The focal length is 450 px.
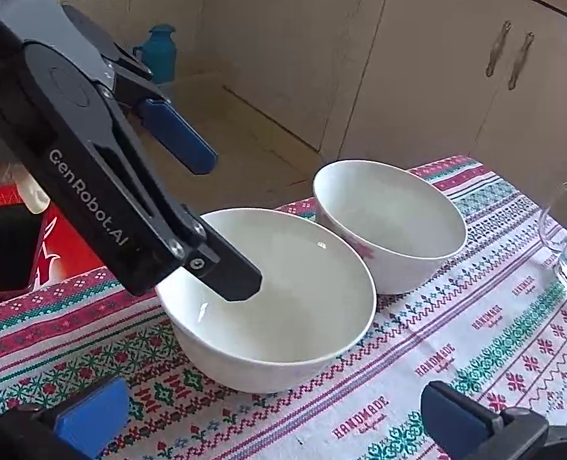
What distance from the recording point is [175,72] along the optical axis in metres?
1.543

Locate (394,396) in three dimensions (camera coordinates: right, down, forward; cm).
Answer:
(6.4, 9.3, 23.9)

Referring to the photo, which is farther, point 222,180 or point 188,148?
point 222,180

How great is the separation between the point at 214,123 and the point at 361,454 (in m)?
1.583

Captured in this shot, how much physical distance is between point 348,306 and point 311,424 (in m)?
0.064

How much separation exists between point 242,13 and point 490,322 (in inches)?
57.97

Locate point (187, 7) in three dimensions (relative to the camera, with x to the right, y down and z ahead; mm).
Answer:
(-361, -866, 1573)

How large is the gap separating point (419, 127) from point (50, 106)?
1095 mm

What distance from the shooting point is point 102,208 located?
12.0 cm

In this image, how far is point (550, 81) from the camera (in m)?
0.799

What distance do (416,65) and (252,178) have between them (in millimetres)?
619

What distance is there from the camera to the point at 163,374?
0.225 m

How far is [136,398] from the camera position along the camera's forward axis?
0.687 feet

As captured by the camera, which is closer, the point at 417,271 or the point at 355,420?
the point at 355,420

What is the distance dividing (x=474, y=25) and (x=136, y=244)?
3.347 feet

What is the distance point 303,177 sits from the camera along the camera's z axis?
147.4 cm

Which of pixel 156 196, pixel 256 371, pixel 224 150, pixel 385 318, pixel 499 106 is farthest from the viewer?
pixel 224 150

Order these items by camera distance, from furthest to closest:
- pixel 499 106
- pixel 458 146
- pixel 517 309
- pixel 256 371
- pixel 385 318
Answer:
pixel 458 146 → pixel 499 106 → pixel 517 309 → pixel 385 318 → pixel 256 371

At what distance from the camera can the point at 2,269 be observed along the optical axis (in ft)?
1.334

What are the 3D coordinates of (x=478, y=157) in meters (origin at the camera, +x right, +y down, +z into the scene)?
(0.458, -0.179, 0.996)

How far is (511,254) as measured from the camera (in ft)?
1.246

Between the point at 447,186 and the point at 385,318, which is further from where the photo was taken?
the point at 447,186

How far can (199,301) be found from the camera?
9.52 inches
